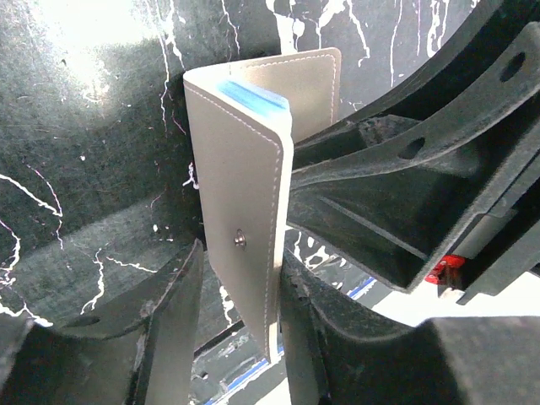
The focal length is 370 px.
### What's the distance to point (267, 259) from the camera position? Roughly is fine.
Measured from the camera, point (267, 259) is 12 cm away.

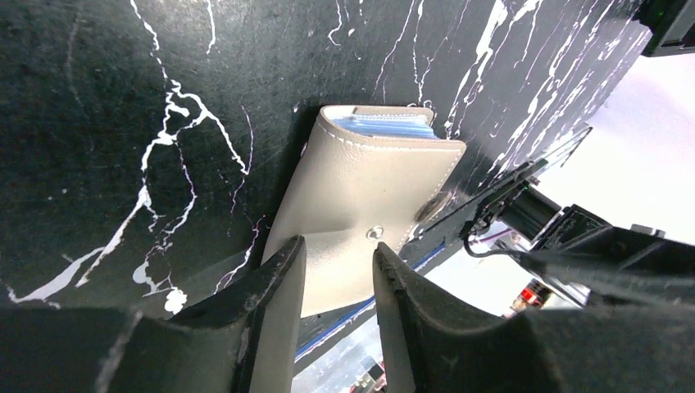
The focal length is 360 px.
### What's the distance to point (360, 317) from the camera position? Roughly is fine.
Measured from the camera, point (360, 317) is 36 cm away.

